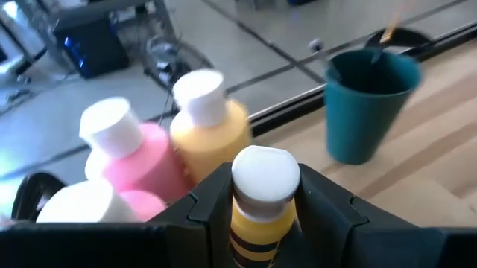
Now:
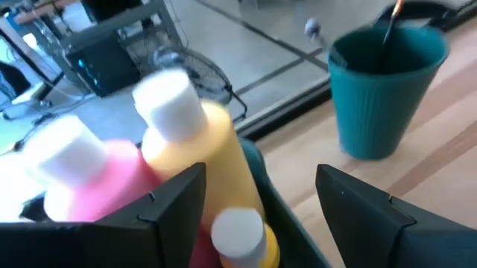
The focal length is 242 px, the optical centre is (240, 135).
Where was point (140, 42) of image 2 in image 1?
[132, 28]
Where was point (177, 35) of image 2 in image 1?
[170, 25]
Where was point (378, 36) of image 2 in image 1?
[368, 58]
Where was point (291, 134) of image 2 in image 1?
[282, 135]
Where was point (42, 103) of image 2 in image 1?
[19, 78]
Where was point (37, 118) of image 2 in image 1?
[13, 94]
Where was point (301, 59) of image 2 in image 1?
[291, 65]
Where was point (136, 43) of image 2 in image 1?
[128, 29]
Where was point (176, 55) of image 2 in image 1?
[170, 46]
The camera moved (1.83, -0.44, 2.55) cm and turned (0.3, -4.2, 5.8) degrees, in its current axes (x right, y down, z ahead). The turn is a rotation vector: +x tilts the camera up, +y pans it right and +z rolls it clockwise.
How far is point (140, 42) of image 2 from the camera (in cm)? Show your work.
Match in image 1: (132, 28)
Lens distortion: small
Without the rotation = (132, 28) rotated by (-0.3, 4.2, -5.8) degrees = (143, 43)
Shift in x = 143 - 140 = 3 px, too small to triangulate
Depth ≈ 266.3 cm
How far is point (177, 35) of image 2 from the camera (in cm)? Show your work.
Match in image 1: (170, 25)
Lens distortion: small
Without the rotation = (170, 25) rotated by (-0.3, 4.2, -5.8) degrees = (179, 35)
Shift in x = 179 - 177 = 2 px, too small to triangulate
Depth ≈ 277.8 cm
